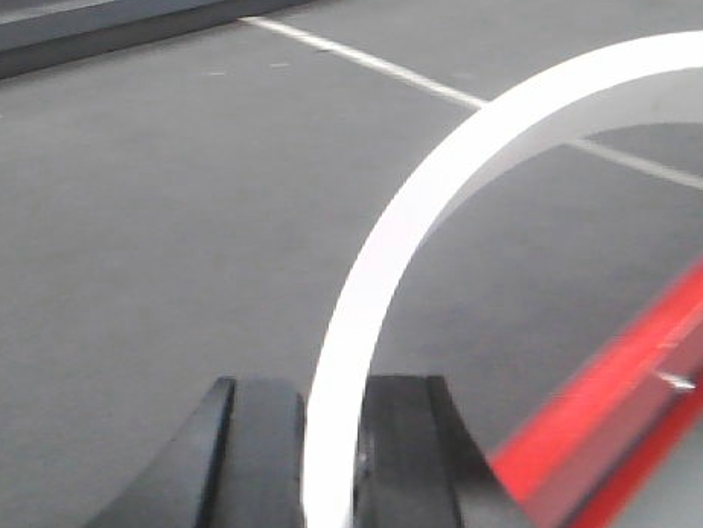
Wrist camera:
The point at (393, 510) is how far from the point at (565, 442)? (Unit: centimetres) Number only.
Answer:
37.0
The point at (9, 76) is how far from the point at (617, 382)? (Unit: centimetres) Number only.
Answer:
97.1
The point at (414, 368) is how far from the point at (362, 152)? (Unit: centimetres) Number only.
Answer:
37.7
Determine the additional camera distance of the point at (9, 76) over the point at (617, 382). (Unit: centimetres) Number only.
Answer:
60.2
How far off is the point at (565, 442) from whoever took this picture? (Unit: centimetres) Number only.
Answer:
43.8
